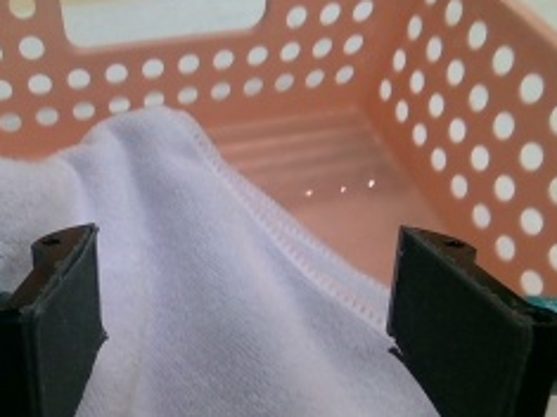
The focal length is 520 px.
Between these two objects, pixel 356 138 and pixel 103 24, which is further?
pixel 103 24

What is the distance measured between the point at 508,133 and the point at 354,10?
81 millimetres

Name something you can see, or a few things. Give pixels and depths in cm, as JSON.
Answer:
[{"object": "towel", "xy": [228, 415], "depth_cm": 14.4}]

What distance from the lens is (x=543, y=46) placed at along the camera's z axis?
0.177m

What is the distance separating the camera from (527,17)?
0.182 m

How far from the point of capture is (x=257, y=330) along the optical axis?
15.7 cm

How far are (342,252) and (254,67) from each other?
0.089m

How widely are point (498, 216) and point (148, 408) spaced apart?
14.4 cm

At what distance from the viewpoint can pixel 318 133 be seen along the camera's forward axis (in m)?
0.256

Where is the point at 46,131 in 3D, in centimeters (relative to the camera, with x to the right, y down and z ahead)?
(-9.9, -3.3, 20.9)

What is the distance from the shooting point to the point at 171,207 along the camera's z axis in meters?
0.174

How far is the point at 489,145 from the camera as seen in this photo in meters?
0.205

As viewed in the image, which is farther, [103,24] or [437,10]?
[103,24]

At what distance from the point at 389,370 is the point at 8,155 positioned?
17.3cm

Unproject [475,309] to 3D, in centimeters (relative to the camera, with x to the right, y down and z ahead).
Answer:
(2.9, 1.6, 8.3)

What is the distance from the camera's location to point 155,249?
167 mm

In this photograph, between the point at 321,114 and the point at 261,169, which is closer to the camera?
the point at 261,169

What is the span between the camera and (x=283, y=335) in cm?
15.9
